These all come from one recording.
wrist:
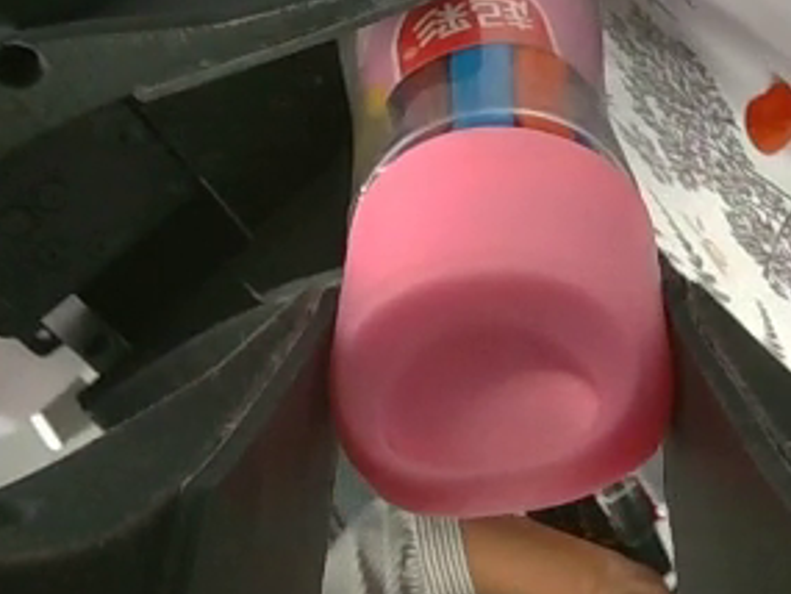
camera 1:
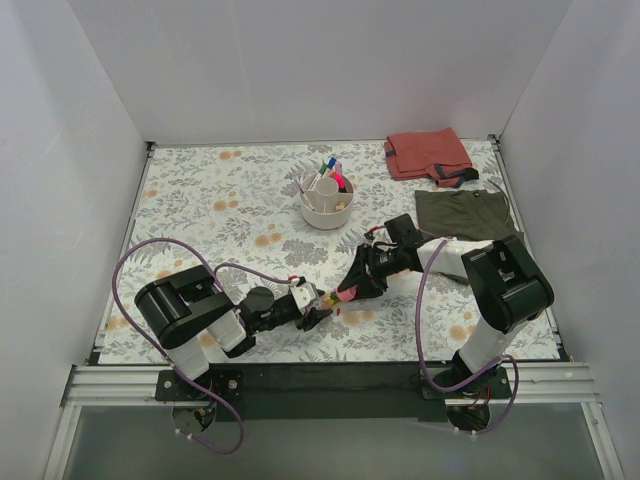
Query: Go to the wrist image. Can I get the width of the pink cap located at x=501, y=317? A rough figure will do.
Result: Approximately 4 cm.
